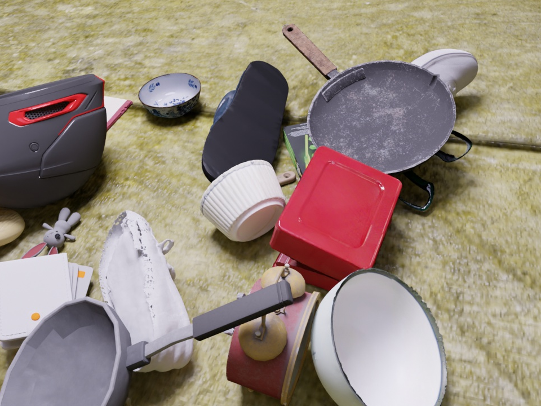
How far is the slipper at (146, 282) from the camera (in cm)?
63.7
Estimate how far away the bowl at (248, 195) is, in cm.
69.3
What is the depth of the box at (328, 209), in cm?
65.6
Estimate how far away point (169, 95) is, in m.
0.922
